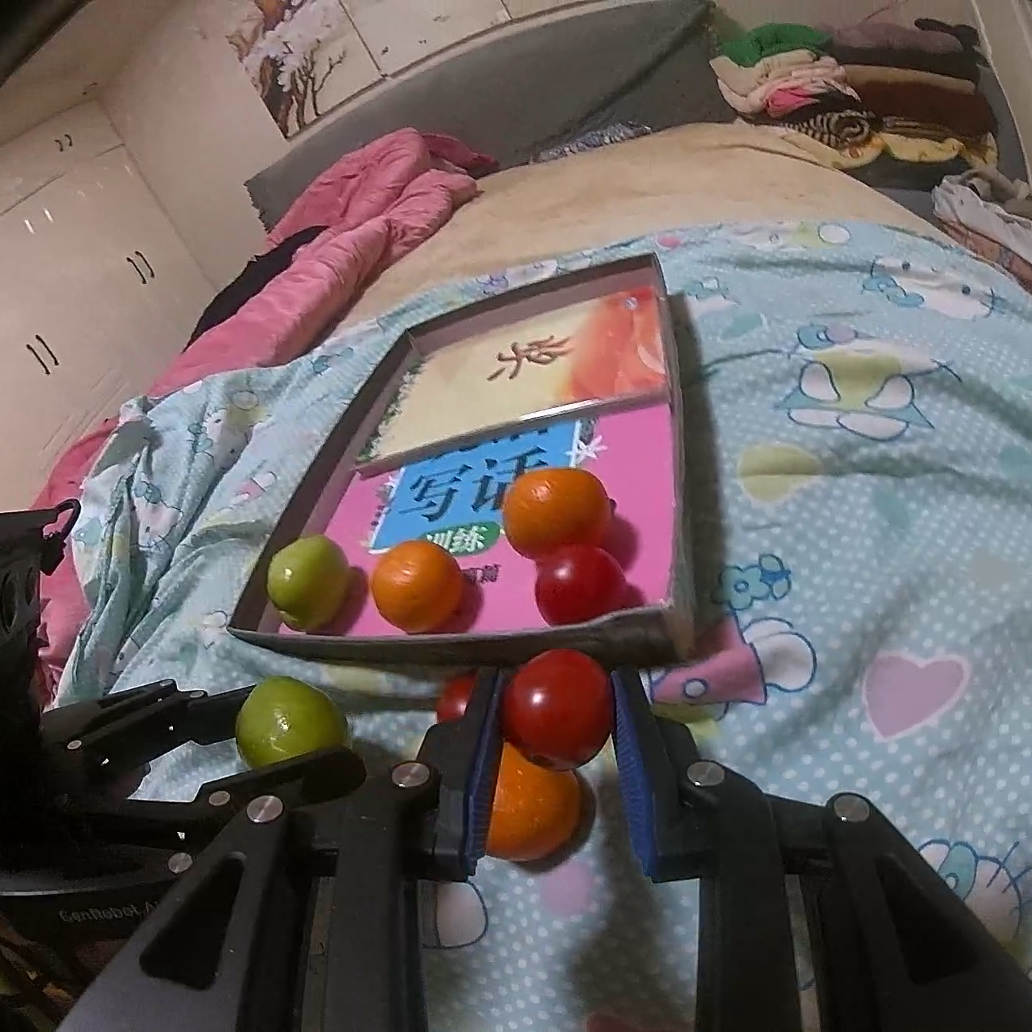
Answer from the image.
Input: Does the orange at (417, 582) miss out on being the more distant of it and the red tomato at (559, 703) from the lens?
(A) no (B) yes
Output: (A)
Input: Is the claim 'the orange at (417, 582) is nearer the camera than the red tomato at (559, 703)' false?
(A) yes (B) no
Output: (A)
